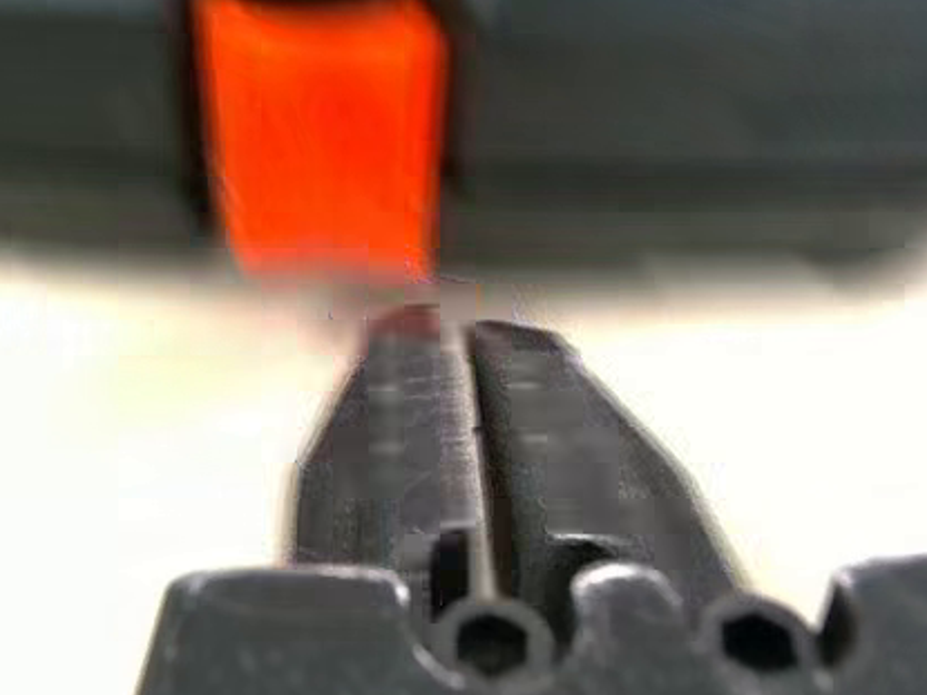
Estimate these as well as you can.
In the real world, how wide is the latch? In mm, please. 30 millimetres
Looking at this photo, what's the depth of the latch? In mm, please. 107 millimetres
